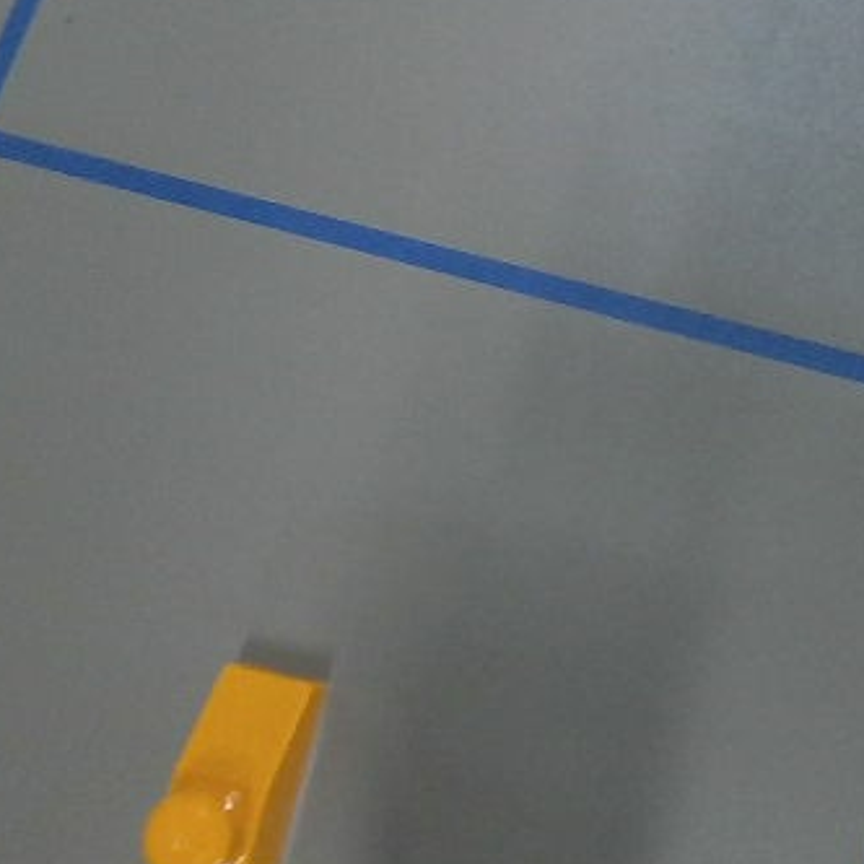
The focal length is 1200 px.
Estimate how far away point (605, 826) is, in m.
0.395
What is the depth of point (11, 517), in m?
0.434
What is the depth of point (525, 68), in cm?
46.1
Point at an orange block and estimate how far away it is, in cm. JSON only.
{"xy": [219, 823], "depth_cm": 35.3}
